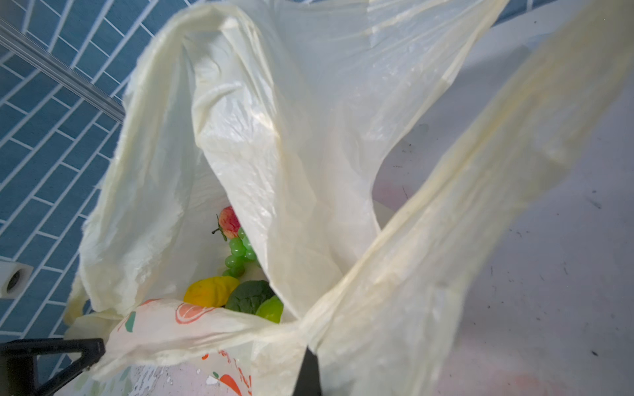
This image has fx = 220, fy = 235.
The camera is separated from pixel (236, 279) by 318 millimetres.
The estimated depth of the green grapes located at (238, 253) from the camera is 325 millimetres.
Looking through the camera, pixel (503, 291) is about 178 millimetres away.
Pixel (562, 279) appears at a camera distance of 164 millimetres.
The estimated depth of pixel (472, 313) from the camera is 181 millimetres.
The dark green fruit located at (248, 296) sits 251 millimetres from the camera.
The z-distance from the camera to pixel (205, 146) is 101 millimetres.
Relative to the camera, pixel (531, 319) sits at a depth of 163 millimetres.
